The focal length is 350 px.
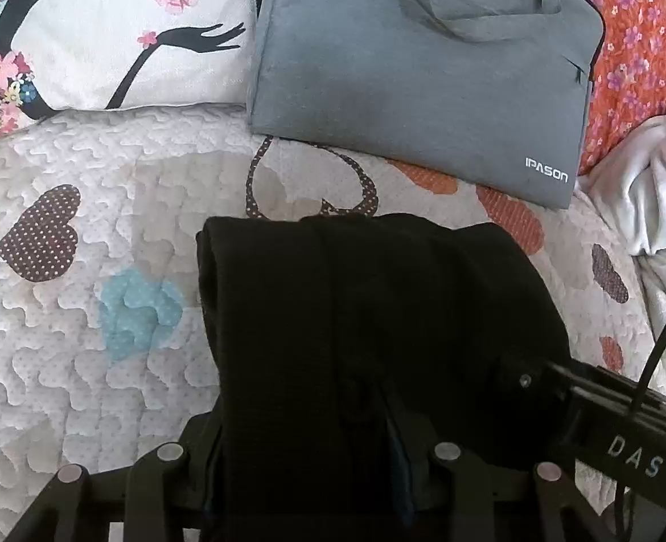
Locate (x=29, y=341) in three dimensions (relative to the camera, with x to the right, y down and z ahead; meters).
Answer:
(-0.170, 0.037, 0.139)

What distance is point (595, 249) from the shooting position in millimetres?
345

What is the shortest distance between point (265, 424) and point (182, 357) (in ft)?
0.348

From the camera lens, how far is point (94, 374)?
0.475ft

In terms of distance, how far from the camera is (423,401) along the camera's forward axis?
127 mm

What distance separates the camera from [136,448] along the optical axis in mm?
131

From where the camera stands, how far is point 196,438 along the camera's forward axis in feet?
0.253

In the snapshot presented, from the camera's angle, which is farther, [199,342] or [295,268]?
[199,342]

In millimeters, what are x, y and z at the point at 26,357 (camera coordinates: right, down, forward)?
(-169, 45, 134)

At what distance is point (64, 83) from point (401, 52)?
278 millimetres

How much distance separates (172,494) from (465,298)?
0.146 meters

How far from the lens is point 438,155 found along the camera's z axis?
302 mm

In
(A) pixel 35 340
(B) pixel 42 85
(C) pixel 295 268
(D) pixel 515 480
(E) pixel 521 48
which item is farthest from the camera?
(E) pixel 521 48

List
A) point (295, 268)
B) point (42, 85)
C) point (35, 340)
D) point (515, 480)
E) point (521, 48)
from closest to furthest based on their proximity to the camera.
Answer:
point (515, 480) < point (295, 268) < point (35, 340) < point (42, 85) < point (521, 48)

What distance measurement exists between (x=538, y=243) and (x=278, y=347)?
1.032ft

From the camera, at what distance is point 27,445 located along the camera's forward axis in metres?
0.109

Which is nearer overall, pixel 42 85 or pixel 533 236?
pixel 42 85

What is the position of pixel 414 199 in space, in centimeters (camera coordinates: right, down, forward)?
(6.7, -5.9, 27.9)

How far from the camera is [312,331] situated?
98 millimetres

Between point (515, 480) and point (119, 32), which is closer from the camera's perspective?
point (515, 480)

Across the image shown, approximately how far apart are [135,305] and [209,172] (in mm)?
114

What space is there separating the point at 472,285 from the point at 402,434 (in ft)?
0.338

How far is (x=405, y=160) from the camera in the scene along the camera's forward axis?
0.301 m
